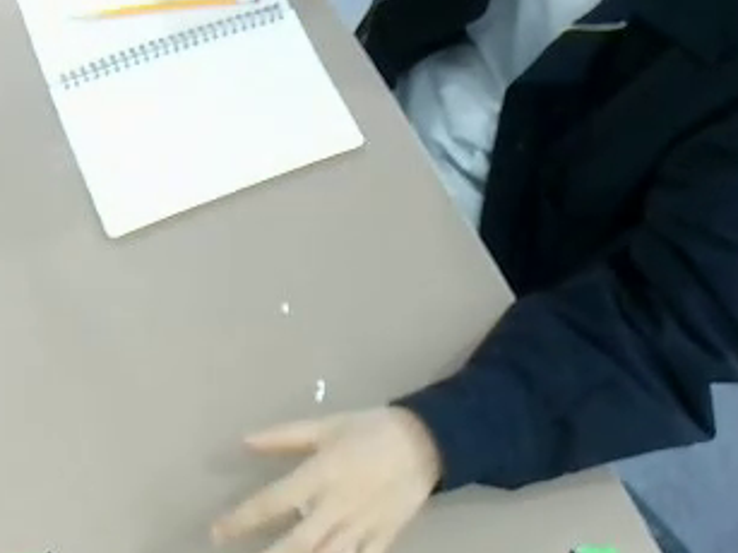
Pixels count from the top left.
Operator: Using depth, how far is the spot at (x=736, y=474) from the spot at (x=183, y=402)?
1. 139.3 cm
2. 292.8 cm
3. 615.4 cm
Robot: 1
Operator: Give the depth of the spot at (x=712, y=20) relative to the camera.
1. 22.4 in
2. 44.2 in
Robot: 1
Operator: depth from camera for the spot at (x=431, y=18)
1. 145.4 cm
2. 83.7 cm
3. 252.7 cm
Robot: 2
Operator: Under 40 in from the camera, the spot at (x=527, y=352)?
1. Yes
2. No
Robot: 1
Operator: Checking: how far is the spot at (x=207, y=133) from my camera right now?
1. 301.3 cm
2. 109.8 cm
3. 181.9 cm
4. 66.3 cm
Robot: 4
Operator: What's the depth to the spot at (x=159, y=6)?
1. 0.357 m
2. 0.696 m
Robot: 2
